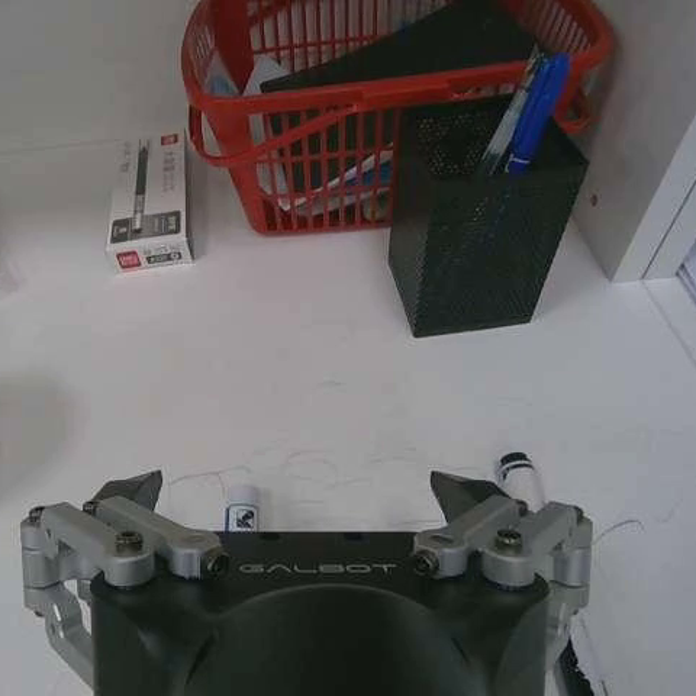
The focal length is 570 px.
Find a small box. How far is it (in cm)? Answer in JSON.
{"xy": [150, 231], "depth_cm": 39.4}
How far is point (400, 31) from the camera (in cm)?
42.8
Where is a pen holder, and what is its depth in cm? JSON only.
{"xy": [474, 238], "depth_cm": 28.5}
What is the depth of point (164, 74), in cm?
47.7
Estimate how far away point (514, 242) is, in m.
0.29
